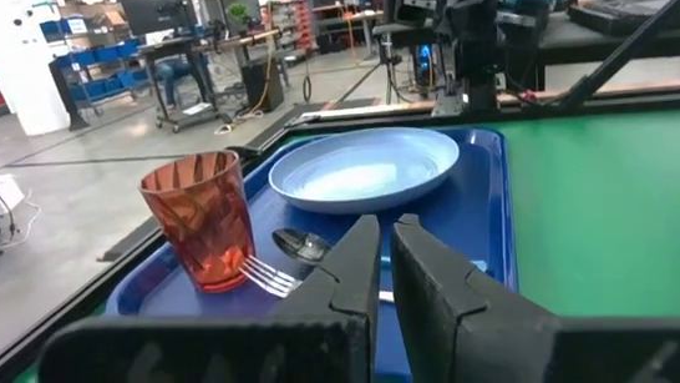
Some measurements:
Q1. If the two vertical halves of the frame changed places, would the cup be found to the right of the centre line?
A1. yes

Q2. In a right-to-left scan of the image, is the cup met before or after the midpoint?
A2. after

